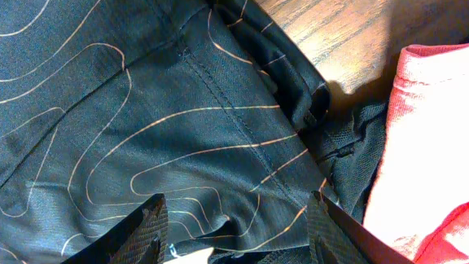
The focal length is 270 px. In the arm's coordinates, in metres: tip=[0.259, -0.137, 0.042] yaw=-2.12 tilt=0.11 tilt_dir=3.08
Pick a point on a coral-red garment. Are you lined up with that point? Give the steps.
Coral-red garment: pixel (431, 215)
Where the gripper would land: (230, 142)
Offset right in the picture ≈ 0.129 m
Offset up in the picture ≈ -0.061 m
Picture right, in the arm's axes = (cos(yaw), sin(yaw)) = (cos(-2.12), sin(-2.12)) = (-0.522, -0.853)
Picture up, in the arm's axes = (-sin(yaw), cos(yaw)) = (0.853, -0.522)
Move = offset right × picture right + offset up × picture up = 0.129 × (-0.522, -0.853) + (-0.061) × (0.853, -0.522) = (-0.119, -0.078) m
Target = tip + move = (0.259, -0.137) + (-0.119, -0.078) = (0.140, -0.215) m
Distance to move = √((-0.119)² + (-0.078)²) = 0.142 m
Lined up (within 0.02 m)? 0.142 ≥ 0.02, so no
